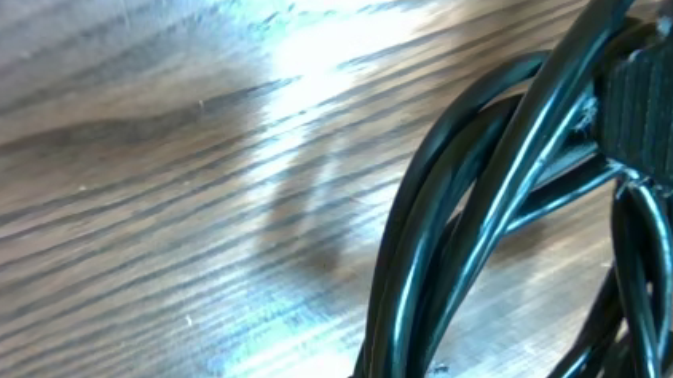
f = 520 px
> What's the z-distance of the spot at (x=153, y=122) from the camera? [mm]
134 millimeters.
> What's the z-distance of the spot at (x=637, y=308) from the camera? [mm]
114 millimeters.
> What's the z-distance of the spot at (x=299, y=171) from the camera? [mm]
145 millimeters.
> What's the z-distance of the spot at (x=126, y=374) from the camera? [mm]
145 millimeters.
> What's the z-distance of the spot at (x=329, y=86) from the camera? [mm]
142 millimeters.
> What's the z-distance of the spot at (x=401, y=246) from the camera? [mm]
91 millimeters.
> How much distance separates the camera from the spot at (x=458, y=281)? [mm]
90 millimeters.
